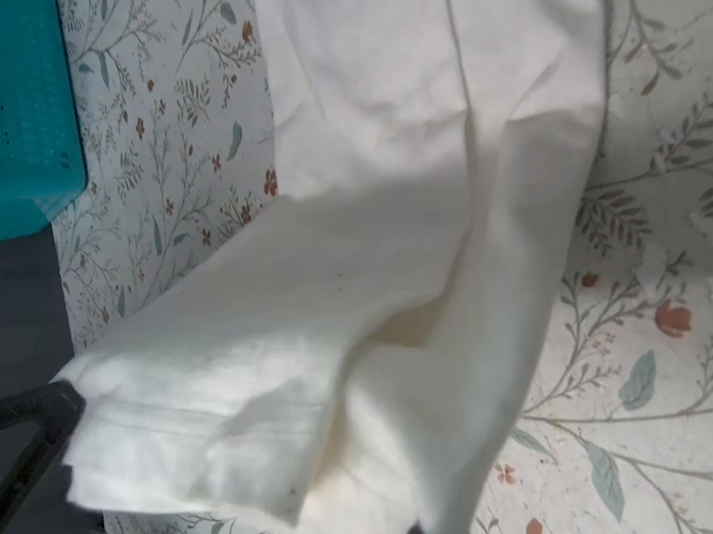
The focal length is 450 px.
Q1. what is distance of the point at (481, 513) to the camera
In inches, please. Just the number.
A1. 8.0

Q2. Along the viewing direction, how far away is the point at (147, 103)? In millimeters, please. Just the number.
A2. 429

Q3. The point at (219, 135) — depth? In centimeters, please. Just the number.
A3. 35.2

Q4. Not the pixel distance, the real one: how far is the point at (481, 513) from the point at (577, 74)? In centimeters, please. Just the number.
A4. 18.7

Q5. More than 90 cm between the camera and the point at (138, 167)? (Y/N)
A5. N.

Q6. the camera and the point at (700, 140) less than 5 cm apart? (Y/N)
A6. N.

